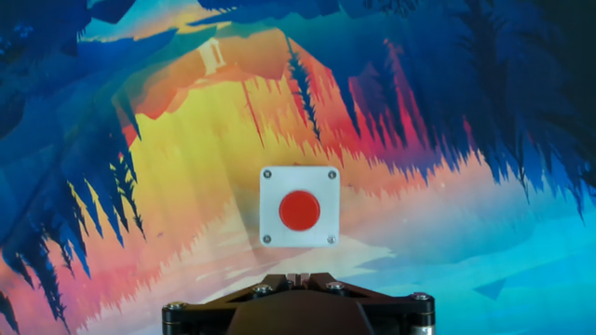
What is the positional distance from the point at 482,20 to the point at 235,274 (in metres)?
0.37

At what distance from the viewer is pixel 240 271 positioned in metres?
0.44

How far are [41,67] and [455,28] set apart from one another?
1.397 feet

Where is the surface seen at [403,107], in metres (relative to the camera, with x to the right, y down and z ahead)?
(0.106, -0.068, 0.436)

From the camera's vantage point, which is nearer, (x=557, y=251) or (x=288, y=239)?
(x=288, y=239)

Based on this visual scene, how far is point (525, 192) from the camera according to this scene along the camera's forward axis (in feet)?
1.45

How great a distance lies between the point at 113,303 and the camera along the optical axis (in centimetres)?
44.5

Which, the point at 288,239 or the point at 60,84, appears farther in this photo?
the point at 60,84

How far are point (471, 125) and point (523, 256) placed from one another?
150 mm

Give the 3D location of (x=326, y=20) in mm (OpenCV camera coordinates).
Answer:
(25, -157, 431)

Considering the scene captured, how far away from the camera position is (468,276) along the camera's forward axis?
0.45 metres

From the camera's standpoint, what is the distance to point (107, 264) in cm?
44.3

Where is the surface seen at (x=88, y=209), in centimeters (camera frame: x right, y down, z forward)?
(-22.2, 3.8, 43.9)

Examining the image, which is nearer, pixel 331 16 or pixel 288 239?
pixel 288 239

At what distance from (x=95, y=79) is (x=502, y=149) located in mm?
426

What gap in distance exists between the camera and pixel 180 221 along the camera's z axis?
0.44 m

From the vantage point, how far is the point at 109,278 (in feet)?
1.46

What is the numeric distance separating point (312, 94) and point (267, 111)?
1.95 inches

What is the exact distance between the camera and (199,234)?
1.448ft

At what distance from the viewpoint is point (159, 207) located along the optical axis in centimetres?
44.0

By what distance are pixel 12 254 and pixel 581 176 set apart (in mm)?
601
